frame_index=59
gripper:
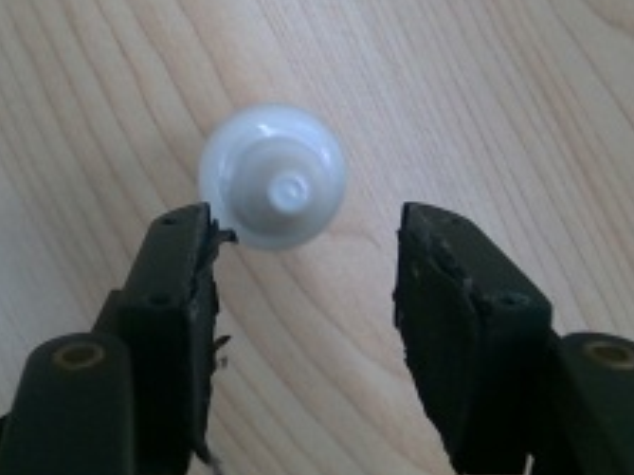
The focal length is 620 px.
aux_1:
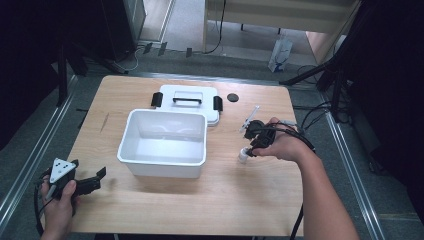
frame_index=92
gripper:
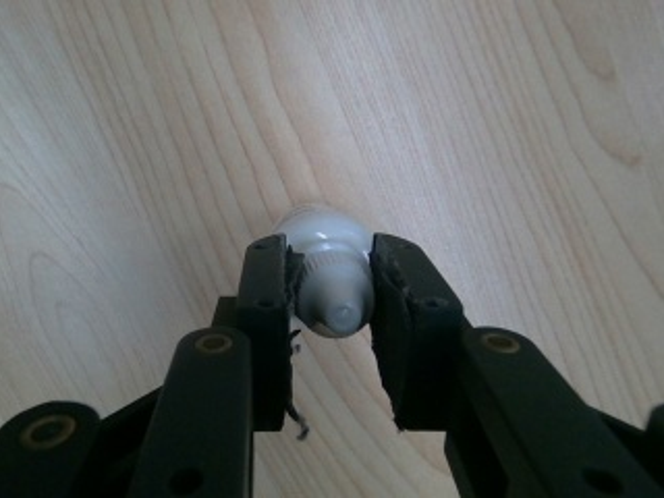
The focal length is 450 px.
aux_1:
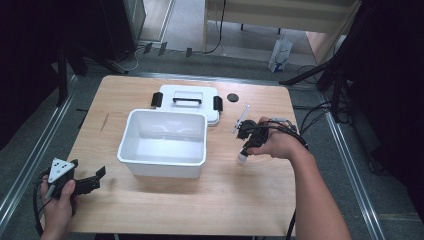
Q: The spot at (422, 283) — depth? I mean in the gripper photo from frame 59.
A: 10 centimetres
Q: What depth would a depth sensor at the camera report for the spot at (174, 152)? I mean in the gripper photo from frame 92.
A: 16 centimetres
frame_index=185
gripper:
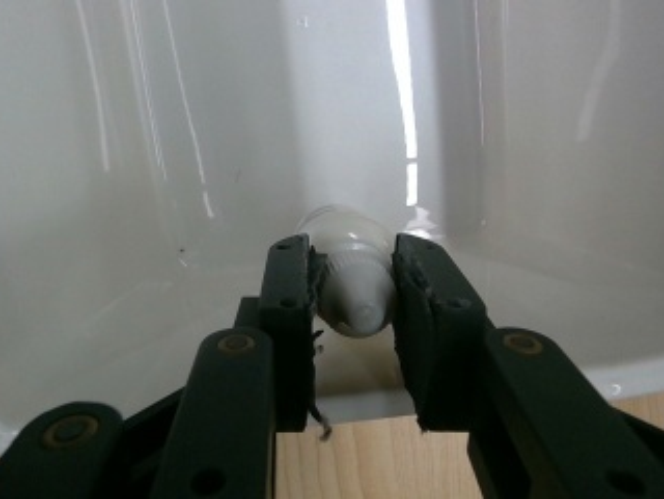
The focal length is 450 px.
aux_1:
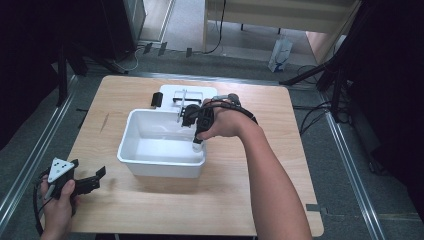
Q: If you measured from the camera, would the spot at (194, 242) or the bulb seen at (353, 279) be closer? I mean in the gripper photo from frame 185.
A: The bulb seen at (353, 279)
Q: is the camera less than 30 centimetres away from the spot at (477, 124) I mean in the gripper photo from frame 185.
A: Yes
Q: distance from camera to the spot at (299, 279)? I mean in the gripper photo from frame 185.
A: 9 centimetres
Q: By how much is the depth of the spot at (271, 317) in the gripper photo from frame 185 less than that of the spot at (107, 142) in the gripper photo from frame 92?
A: 8 centimetres
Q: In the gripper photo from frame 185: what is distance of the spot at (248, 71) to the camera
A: 20 centimetres
